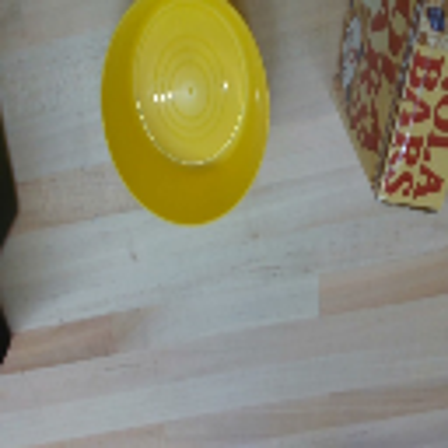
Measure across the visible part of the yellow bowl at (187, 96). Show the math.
True size ≈ 12.1 cm
Edges: (103, 112), (267, 112)
Apparent size = 267 - 103 = 164 px
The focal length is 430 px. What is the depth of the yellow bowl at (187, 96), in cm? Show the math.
Distance from the camera = focal length × true size / apparent size = 430 × 12.1 / 164 = 31.7 cm
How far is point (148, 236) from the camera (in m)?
0.378
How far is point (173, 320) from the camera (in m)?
0.410
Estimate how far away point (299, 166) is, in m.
0.355
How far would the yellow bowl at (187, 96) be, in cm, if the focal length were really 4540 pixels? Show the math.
Distance from the camera = focal length × true size / apparent size = 4540 × 12.1 / 164 = 335.0 cm
